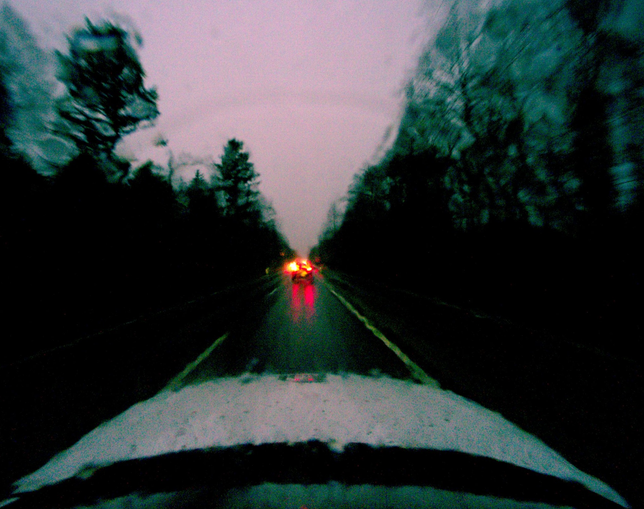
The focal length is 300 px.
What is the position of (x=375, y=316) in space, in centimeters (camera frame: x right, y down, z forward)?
(151, 180, 876)

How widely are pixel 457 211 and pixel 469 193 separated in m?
3.01

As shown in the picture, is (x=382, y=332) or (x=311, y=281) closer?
(x=382, y=332)

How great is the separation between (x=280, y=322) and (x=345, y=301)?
4334mm

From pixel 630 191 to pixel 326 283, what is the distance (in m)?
15.2

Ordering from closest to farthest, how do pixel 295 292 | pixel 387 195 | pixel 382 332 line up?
pixel 382 332
pixel 295 292
pixel 387 195

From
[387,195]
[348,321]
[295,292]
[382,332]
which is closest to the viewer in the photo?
[382,332]

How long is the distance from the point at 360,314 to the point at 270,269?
136 ft

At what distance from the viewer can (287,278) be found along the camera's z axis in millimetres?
23341

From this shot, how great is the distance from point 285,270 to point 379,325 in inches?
663

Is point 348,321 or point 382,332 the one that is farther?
point 348,321

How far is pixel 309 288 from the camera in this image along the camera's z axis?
2339 cm

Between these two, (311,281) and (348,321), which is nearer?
(348,321)

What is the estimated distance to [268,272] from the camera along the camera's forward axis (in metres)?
49.1

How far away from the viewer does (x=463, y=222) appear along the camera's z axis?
59.6 feet

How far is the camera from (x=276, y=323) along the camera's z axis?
294 inches

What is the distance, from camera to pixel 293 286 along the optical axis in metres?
23.3

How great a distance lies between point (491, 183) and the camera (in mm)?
14533

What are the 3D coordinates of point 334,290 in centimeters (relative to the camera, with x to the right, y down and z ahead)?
(63, 200, 1637)

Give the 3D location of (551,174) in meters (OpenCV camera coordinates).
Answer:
(8.83, -3.02, 12.38)

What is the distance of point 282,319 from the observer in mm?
7862

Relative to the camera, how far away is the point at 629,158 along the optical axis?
1057 cm

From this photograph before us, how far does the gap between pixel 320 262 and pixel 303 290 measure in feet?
85.9
